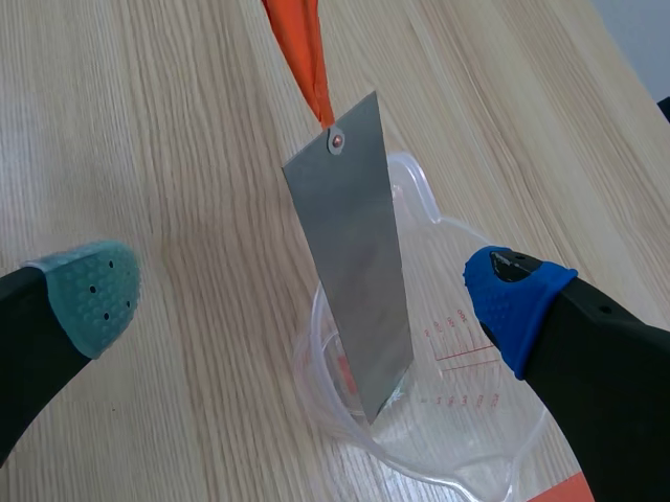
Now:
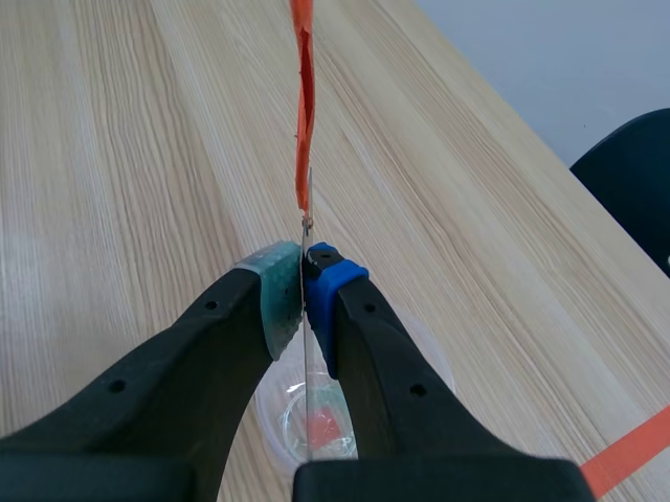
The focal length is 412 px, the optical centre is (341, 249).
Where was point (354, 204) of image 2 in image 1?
[416, 111]
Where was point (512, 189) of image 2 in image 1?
[594, 122]
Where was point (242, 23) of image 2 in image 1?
out of view
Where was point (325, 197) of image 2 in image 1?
[382, 97]
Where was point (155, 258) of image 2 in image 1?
[175, 143]
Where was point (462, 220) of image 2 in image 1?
[536, 149]
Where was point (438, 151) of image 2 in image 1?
[516, 62]
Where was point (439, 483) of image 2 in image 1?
on the gripper
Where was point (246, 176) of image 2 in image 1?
hidden
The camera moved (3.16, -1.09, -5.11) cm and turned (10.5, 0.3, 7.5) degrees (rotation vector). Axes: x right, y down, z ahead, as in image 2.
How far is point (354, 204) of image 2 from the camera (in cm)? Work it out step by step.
In image 1: (416, 111)
Lens distortion: small
Without the rotation = (416, 111) rotated by (-10.5, -0.3, -7.5) degrees = (398, 183)
Parallax in x = 398 - 354 = 44 px
Pixels from centre = 398 - 341 = 57 px
Depth = (focal length · move right - pixels from centre · move ahead) / parallax = (412 · 3.16 - 57 · (-5.11)) / 44 = (1301.92 - (-291.27)) / 44 = 1593.19 / 44 = 36.2 cm
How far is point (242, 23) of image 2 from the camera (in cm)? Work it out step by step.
In image 1: out of view, so can't triangulate
Depth by eye ≈ 48.9 cm
